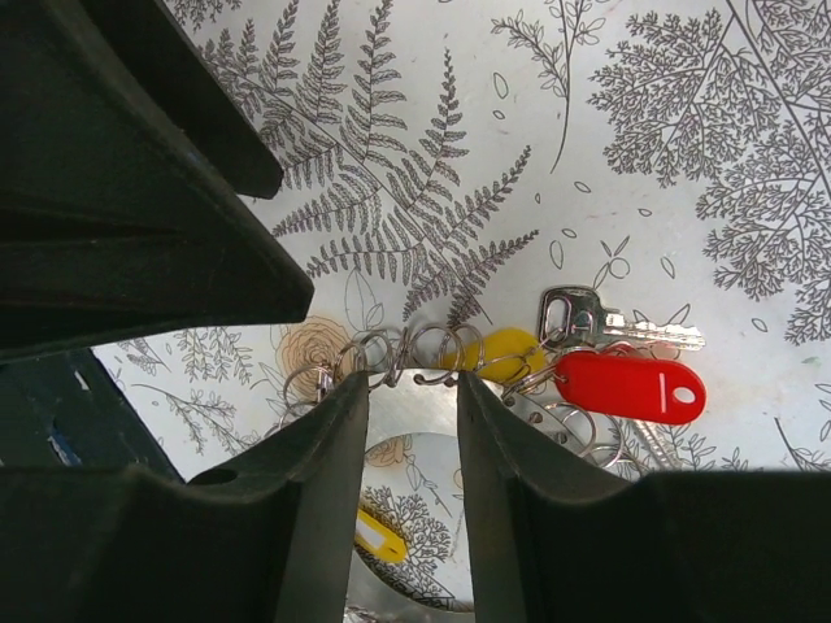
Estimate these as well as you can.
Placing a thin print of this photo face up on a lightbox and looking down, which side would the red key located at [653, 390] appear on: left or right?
right

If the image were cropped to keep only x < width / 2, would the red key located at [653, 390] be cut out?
yes

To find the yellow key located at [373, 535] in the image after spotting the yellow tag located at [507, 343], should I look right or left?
left

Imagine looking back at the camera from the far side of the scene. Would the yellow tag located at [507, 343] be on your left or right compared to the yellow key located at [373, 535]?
left

